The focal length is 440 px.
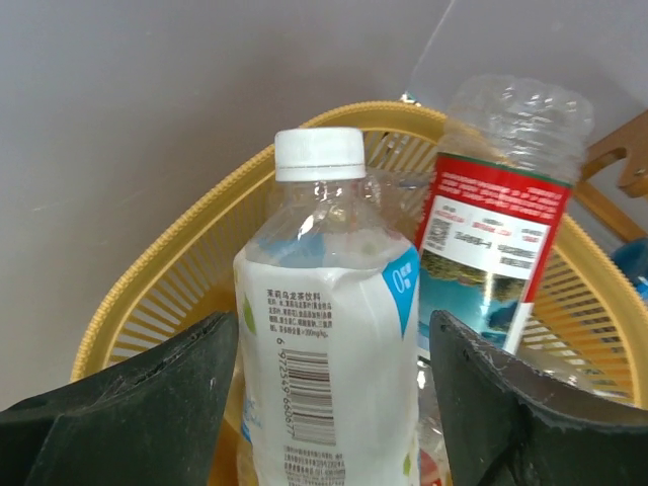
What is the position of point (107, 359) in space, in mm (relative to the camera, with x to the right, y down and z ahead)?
(-90, 49, 187)

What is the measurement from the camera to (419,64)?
524 millimetres

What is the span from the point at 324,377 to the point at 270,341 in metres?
0.020

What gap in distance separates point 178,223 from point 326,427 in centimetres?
10.8

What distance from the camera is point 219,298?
0.266m

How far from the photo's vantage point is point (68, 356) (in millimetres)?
270

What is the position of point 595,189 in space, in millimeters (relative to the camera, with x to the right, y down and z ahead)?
(257, -50, 394)

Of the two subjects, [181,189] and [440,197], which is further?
[181,189]

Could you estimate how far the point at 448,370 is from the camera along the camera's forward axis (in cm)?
11.8

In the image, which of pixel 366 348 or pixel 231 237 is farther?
pixel 231 237

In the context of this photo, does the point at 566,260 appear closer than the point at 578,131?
No

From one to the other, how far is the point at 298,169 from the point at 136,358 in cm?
7.6

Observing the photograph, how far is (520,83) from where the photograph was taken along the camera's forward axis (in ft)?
0.554

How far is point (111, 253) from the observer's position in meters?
0.228

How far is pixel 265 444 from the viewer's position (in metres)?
0.147

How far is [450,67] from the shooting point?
500 millimetres

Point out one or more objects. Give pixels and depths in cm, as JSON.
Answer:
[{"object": "white-label bottle", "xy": [324, 263], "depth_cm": 13.3}, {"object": "bin", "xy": [172, 265], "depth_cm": 20.5}, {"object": "red-label bottle", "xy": [498, 218], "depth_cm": 17.0}]

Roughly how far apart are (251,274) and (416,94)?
50.3cm
